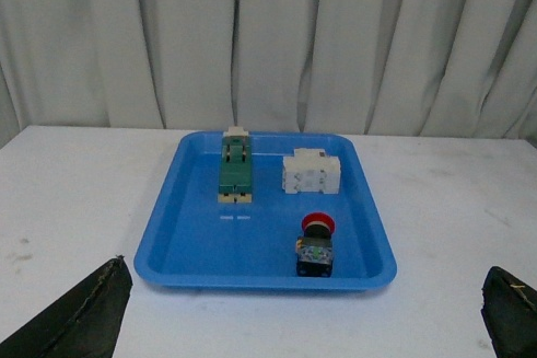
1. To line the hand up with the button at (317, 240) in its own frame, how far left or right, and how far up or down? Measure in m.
0.052 meters right, 0.223 meters down
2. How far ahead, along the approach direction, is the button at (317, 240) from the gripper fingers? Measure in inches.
11.1 inches
